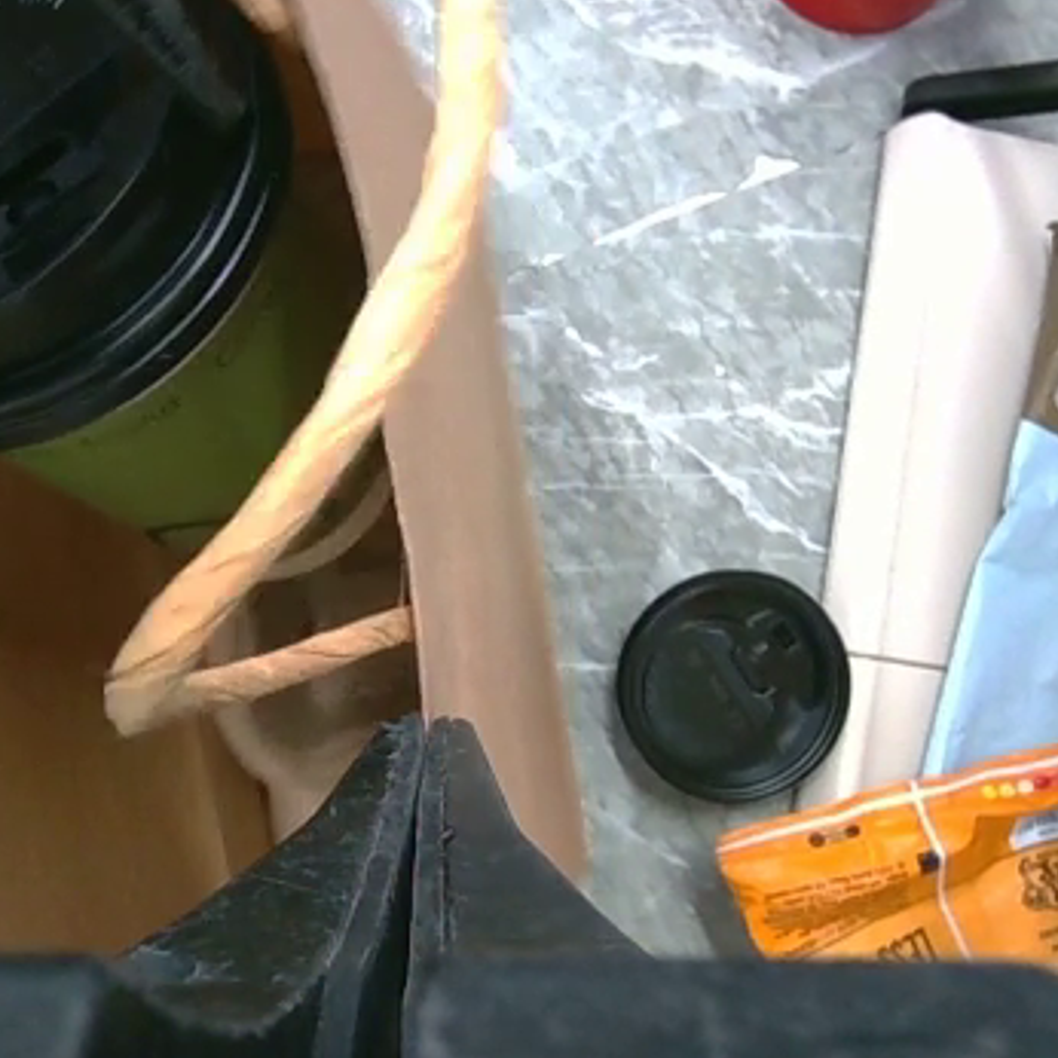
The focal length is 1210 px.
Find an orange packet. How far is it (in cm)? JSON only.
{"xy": [1007, 857], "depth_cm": 45.9}
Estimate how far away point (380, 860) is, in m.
0.097
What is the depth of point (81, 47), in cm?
18.4
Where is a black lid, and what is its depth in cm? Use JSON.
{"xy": [735, 658], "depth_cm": 48.5}
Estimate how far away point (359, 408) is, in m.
0.138
